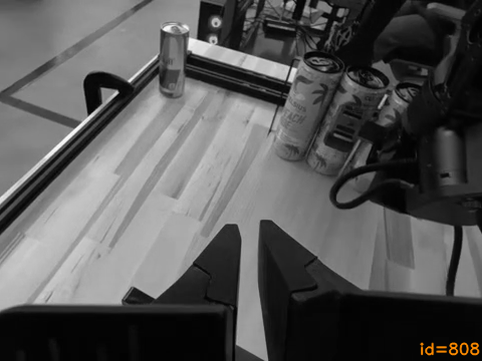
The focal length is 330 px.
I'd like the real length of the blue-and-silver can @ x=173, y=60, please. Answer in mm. 142 mm or so.
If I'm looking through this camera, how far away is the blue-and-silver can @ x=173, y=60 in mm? 618 mm, roughly.
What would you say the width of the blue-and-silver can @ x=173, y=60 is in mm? I'd put it at 50 mm.
